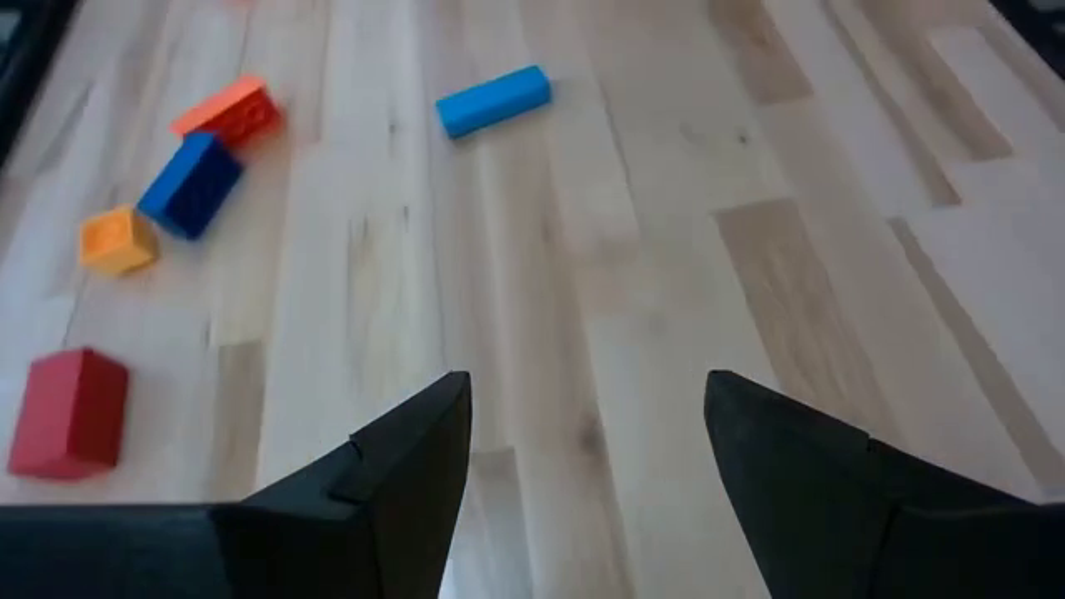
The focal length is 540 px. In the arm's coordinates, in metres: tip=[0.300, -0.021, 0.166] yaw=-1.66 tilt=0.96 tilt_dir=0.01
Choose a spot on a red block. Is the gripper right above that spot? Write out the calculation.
Red block: pixel (69, 433)
Going straight down, the gripper lands at: (612, 545)
Error right in the picture: about -0.255 m
Error up in the picture: about 0.048 m
Picture right, in the arm's axes = (cos(yaw), sin(yaw)) = (cos(-1.66), sin(-1.66)) = (-0.089, -0.996)
Picture up, in the arm's axes = (-sin(yaw), cos(yaw)) = (0.996, -0.089)
Move = error right * picture right + error up * picture up = -0.255 * (-0.089, -0.996) + 0.048 * (0.996, -0.089) = (0.071, 0.250) m
Target = tip + move = (0.300, -0.021) + (0.071, 0.250) = (0.371, 0.229) m
Length of the move = sqrt(0.071^2 + 0.250^2) = 0.260 m
Lined up (within 0.02 m)? 0.260 >= 0.02, so no
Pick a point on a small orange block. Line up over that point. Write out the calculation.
Small orange block: pixel (120, 248)
Going straight down, the gripper lands at: (612, 545)
Error right in the picture: about -0.281 m
Error up in the picture: about 0.165 m
Picture right, in the arm's axes = (cos(yaw), sin(yaw)) = (cos(-1.66), sin(-1.66)) = (-0.089, -0.996)
Picture up, in the arm's axes = (-sin(yaw), cos(yaw)) = (0.996, -0.089)
Move = error right * picture right + error up * picture up = -0.281 * (-0.089, -0.996) + 0.165 * (0.996, -0.089) = (0.189, 0.265) m
Target = tip + move = (0.300, -0.021) + (0.189, 0.265) = (0.489, 0.244) m
Length of the move = sqrt(0.189^2 + 0.265^2) = 0.325 m
Lined up before the move (within 0.02 m)? 0.325 >= 0.02, so no
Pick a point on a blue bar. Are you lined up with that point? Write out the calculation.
Blue bar: pixel (511, 94)
Going straight down, the gripper lands at: (612, 545)
Error right in the picture: about -0.043 m
Error up in the picture: about 0.272 m
Picture right, in the arm's axes = (cos(yaw), sin(yaw)) = (cos(-1.66), sin(-1.66)) = (-0.089, -0.996)
Picture up, in the arm's axes = (-sin(yaw), cos(yaw)) = (0.996, -0.089)
Move = error right * picture right + error up * picture up = -0.043 * (-0.089, -0.996) + 0.272 * (0.996, -0.089) = (0.275, 0.019) m
Target = tip + move = (0.300, -0.021) + (0.275, 0.019) = (0.575, -0.002) m
Length of the move = sqrt(0.275^2 + 0.019^2) = 0.276 m
Lined up (within 0.02 m)? 0.276 >= 0.02, so no
